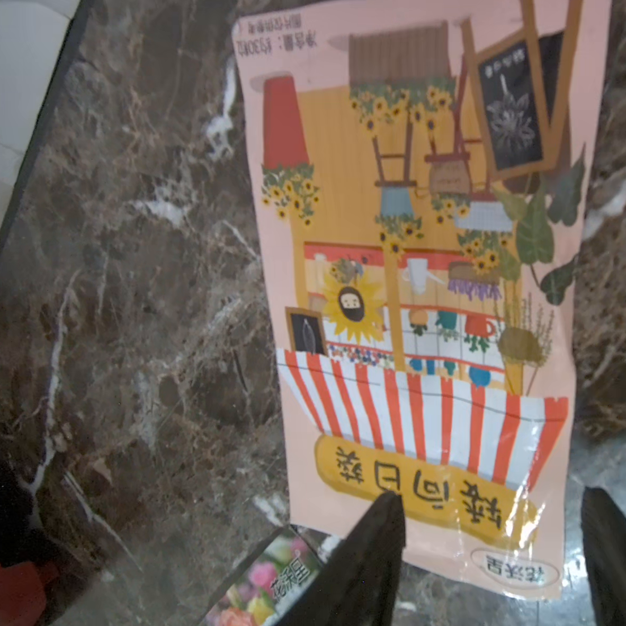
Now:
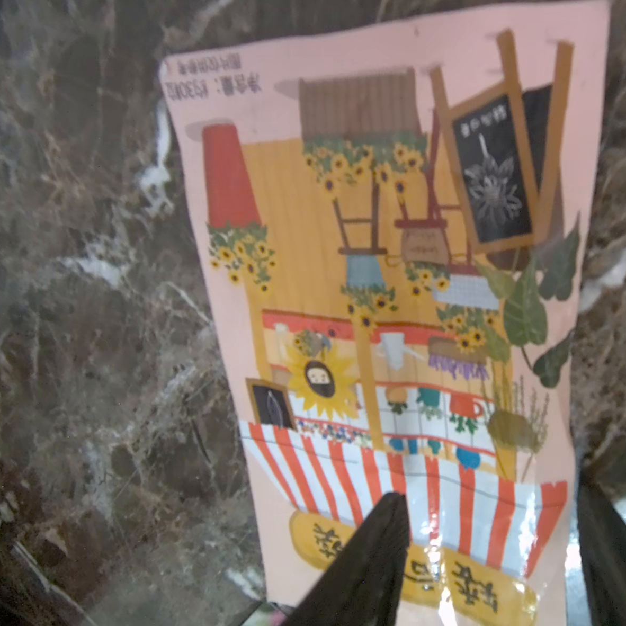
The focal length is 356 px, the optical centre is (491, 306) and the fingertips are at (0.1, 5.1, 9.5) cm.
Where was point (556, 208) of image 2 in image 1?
[565, 139]
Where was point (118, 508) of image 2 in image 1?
[161, 437]
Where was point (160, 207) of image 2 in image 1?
[222, 152]
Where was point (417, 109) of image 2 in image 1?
[449, 57]
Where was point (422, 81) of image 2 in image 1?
[454, 32]
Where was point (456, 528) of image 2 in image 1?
[466, 447]
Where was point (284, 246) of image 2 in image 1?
[327, 182]
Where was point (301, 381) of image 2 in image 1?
[334, 306]
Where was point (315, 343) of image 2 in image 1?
[349, 271]
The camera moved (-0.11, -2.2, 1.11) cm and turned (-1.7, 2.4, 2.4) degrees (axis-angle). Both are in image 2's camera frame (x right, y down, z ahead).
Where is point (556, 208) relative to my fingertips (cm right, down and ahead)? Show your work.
Same point in image 1: (565, 139)
Lens distortion: small
Without the rotation = (565, 139) rotated by (1.7, -2.4, -2.4) degrees = (543, 125)
Parallax in y = 125 - 208 = -83 px
Pixels from centre = 125 - 306 = -181 px
Depth = (focal length * move down - pixels from centre * move ahead) / parallax = (356 * (-2.2) - (-181) * 1.11) / (-83) = (-783.2 - (-200.91)) / (-83) = -582.29 / (-83) = 7.0 cm
Right of the camera = (x - centre x) * depth / focal length = (556 - 491) * 7.0 / 356 = 1.3 cm
Down from the camera = (y - centre y) * depth / focal length = (208 - 306) * 7.0 / 356 = -1.9 cm
From the fingertips = (right, down, depth) - fingertips = (1.3, -1.9, 7.0) - (0.1, 5.1, 9.5) = (1.2, -7.0, -2.5) cm
Between the fingers? no
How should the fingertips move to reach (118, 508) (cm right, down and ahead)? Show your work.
Same point in image 1: (161, 437)
Lens distortion: small
Without the rotation = (161, 437) rotated by (1.7, -2.4, -2.4) degrees = (142, 445)
Parallax in y = 445 - 508 = -63 px
Pixels from centre = 445 - 306 = 139 px
Depth = (focal length * move down - pixels from centre * move ahead) / parallax = (356 * (-2.2) - 139 * 1.11) / (-63) = (-783.2 - 154.29) / (-63) = -937.49 / (-63) = 14.9 cm
Right of the camera ~ -15.6 cm
Down from the camera ~ 7.9 cm
From the fingertips = (right, down, depth) - fingertips = (-15.6, 7.9, 14.9) - (0.1, 5.1, 9.5) = (-15.7, 2.8, 5.4) cm
Between the fingers? no
